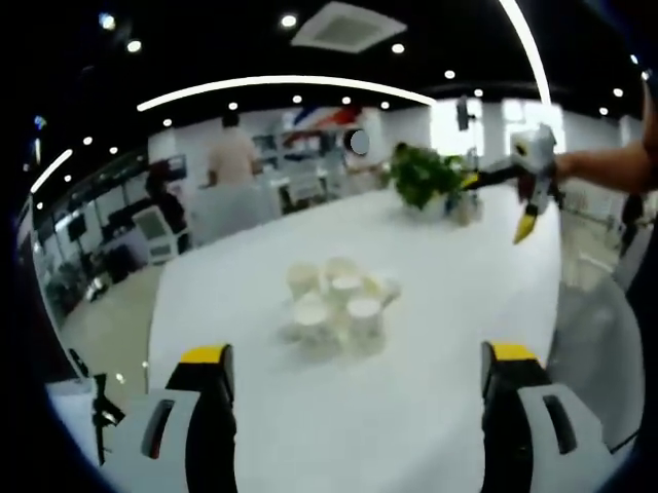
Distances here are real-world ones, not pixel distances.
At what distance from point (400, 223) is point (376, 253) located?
280mm

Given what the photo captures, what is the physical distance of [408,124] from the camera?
5522 mm

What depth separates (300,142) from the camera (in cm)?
493.0

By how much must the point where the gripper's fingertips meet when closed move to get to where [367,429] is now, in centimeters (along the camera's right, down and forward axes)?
(2.4, 17.5, 8.7)

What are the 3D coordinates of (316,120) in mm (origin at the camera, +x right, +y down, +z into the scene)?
(-914, -3477, 4977)

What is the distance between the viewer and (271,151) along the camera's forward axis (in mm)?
4612

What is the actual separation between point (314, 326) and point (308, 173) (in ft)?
8.566

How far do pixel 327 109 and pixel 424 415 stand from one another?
20.883 feet

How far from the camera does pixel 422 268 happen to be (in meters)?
0.550

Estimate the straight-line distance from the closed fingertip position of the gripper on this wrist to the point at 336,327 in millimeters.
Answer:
287

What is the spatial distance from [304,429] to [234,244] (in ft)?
2.675

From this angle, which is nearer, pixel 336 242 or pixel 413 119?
pixel 336 242

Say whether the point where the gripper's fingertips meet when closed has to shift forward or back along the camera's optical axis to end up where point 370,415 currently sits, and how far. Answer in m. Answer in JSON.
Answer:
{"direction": "forward", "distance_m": 0.107}

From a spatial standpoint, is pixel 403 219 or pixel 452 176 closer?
pixel 452 176

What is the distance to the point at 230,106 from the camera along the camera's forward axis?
3.544 metres

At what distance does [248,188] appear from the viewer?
101.6cm

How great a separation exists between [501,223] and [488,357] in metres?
0.944

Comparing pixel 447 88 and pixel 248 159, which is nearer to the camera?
pixel 248 159

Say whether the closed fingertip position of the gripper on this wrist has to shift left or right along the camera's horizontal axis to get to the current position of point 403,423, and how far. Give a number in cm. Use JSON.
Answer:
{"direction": "right", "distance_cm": 7.0}

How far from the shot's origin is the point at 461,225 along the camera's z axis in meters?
0.800

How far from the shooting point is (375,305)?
323mm

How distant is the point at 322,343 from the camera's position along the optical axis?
1.021ft

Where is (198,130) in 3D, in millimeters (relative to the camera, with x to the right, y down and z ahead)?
(-3352, -2687, 3403)

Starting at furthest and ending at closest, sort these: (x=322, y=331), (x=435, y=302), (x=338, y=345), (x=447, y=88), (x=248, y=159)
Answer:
(x=447, y=88), (x=248, y=159), (x=435, y=302), (x=338, y=345), (x=322, y=331)

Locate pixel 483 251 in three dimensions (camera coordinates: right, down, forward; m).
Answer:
(0.411, -0.005, 0.592)

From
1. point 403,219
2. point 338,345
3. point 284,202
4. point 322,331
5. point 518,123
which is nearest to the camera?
point 322,331

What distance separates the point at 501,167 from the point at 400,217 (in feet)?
2.105
